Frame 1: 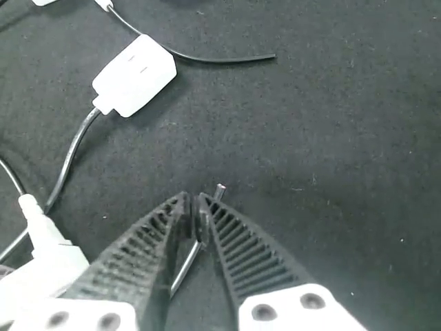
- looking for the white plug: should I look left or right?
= left
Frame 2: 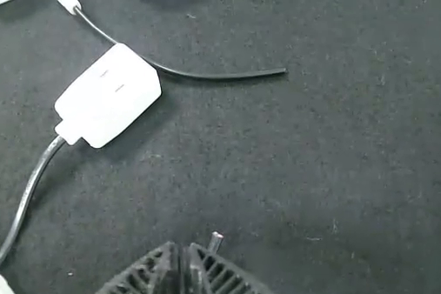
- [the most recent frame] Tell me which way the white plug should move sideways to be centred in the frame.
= right
